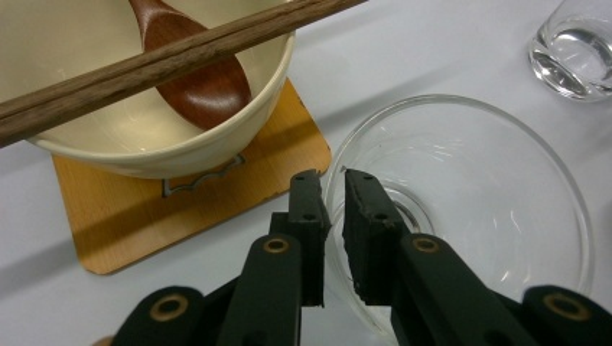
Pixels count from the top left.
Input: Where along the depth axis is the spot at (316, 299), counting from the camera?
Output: approximately 0.079 meters
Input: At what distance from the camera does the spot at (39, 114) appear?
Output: approximately 0.097 meters
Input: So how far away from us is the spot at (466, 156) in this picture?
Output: approximately 0.176 meters
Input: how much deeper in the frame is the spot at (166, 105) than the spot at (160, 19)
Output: approximately 0.028 meters
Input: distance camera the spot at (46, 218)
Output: approximately 0.160 meters
